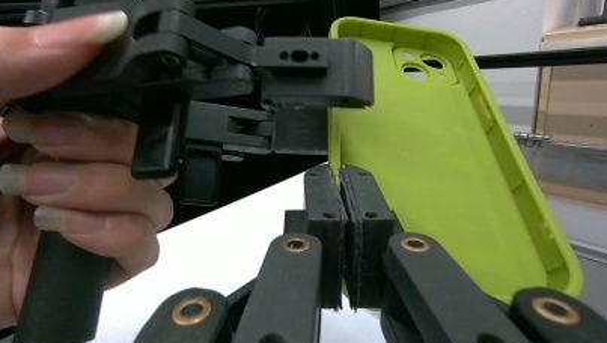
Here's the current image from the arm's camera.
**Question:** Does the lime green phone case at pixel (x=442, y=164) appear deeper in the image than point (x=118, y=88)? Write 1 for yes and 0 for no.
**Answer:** 1

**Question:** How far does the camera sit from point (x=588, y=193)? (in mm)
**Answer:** approx. 280 mm

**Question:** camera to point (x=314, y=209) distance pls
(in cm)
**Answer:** approx. 9.9 cm

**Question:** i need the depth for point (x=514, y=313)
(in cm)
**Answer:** approx. 6.6 cm

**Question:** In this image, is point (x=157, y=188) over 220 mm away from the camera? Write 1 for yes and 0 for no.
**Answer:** 0

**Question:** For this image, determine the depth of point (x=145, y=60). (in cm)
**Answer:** approx. 8.2 cm

